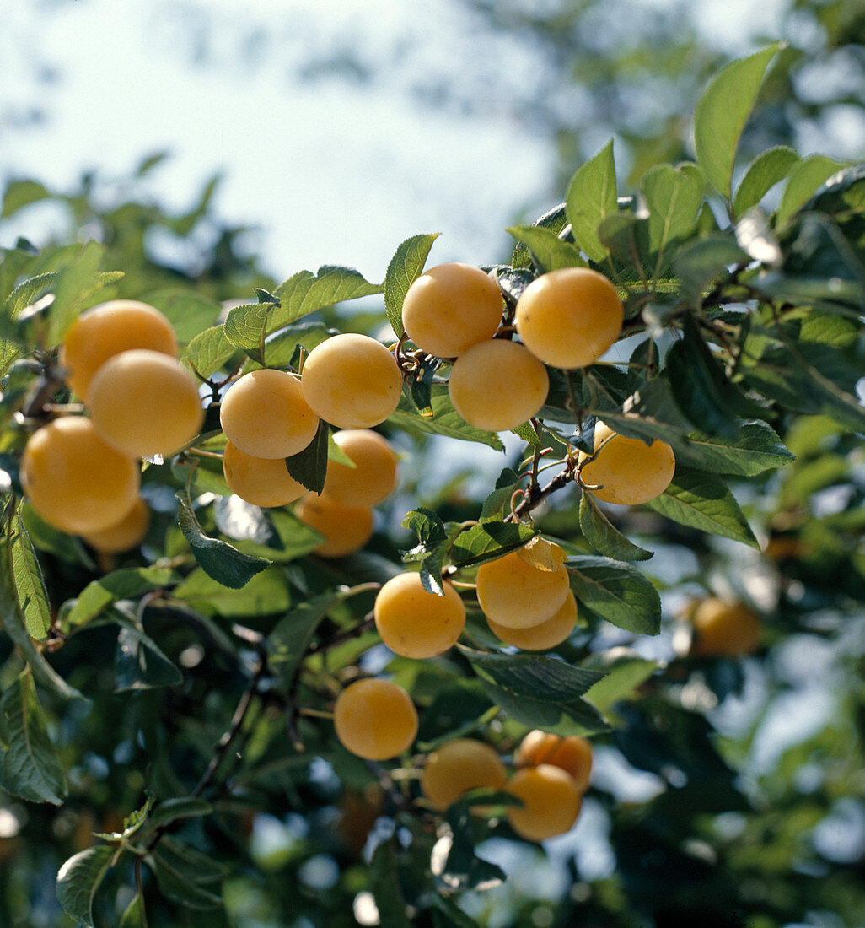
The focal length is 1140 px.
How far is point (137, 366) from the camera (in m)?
0.247
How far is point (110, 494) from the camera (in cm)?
25.3
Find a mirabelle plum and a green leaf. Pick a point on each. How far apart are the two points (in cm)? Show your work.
Mirabelle plum: at (77, 477), depth ≈ 24.9 cm
Green leaf: at (727, 115), depth ≈ 27.2 cm
Gap in the image plane ≈ 17.1 cm
Depth gap = 27.2 - 24.9 = 2.3 cm
Distance = √(gap in the image plane² + depth gap²) = √(17.1² + 2.3²) = 17.3 cm
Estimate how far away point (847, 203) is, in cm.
25.6
